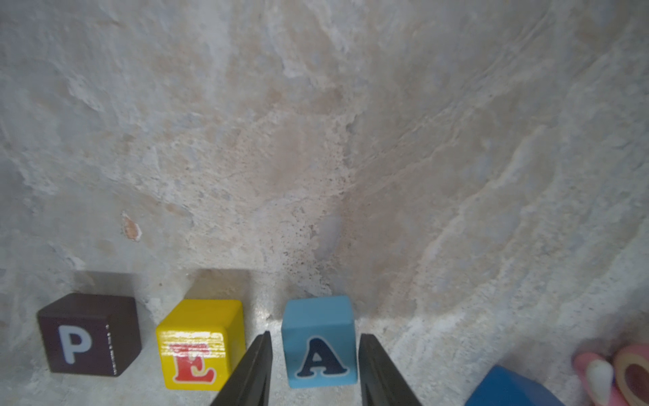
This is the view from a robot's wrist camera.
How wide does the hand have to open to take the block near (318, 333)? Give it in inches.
About 1.1 inches
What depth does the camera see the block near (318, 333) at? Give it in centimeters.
About 9.1 centimeters
